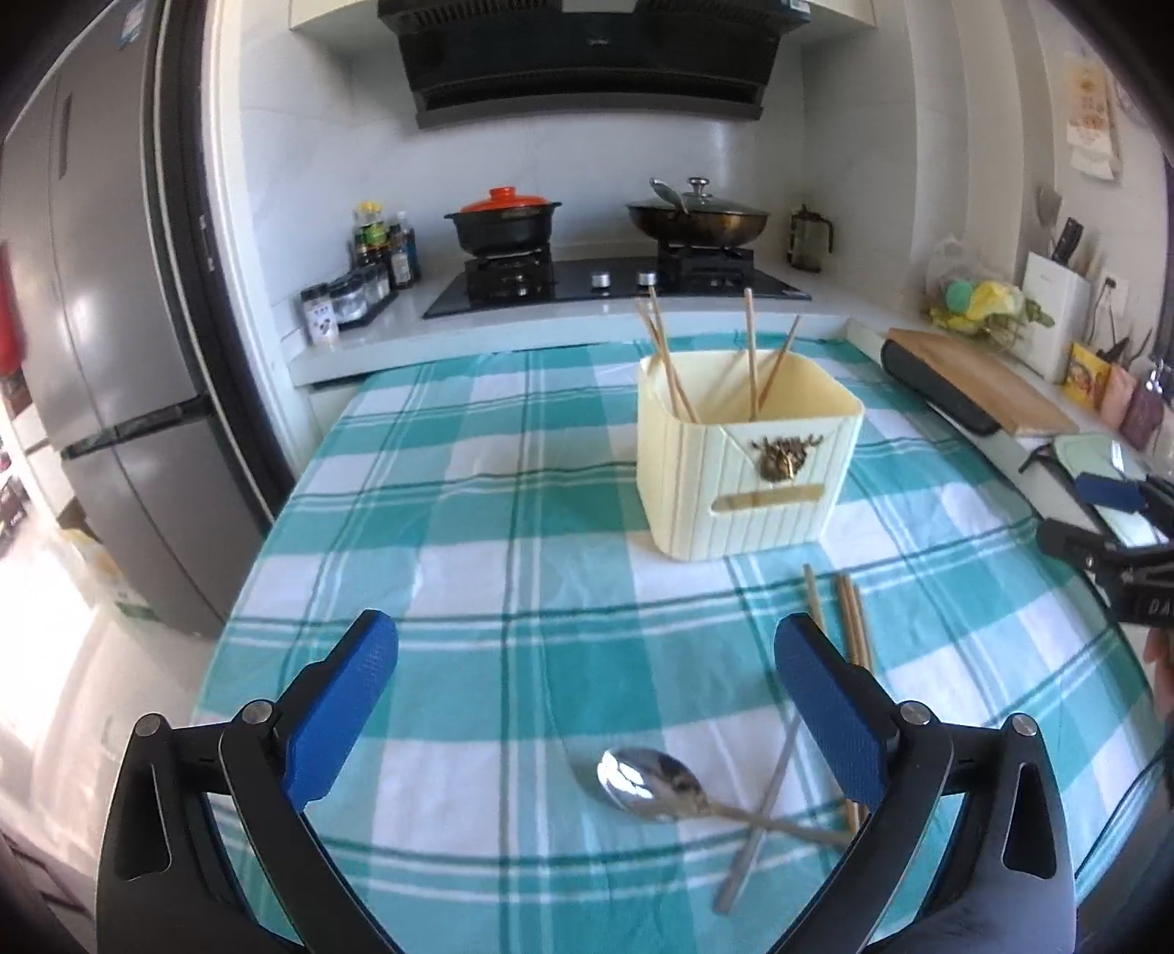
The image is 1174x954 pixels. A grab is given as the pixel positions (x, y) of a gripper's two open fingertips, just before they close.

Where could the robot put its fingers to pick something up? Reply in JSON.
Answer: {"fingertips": [[639, 840], [662, 734]]}

